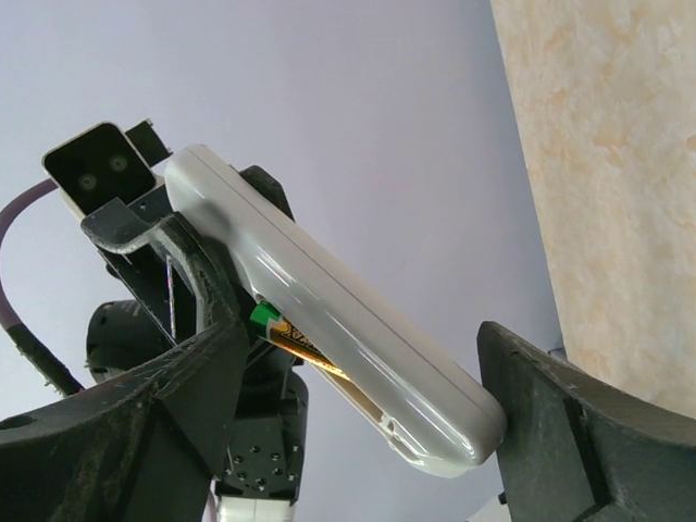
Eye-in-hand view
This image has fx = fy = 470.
[request] Estimate the camera's range to the spot at column 66, row 253. Give it in mm. Answer in JSON.
[reply] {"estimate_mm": 680}
[request] How far is the spot at column 32, row 24 from me, looking through this camera (mm)? Answer in JSON.
[reply] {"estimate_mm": 665}
[request] Which of the spot at column 646, row 346 and the spot at column 496, row 311 is at the greater distance from the camera? Answer in JSON.
[reply] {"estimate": "spot at column 496, row 311"}
[request] What distance separates the spot at column 496, row 311 from the spot at column 646, row 346 (mm)? Answer in JSON.
[reply] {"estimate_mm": 272}
[request] What's the camera-distance offset of the spot at column 454, row 270 beyond the spot at column 594, row 168 (mm)? Answer in JSON.
[reply] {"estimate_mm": 246}
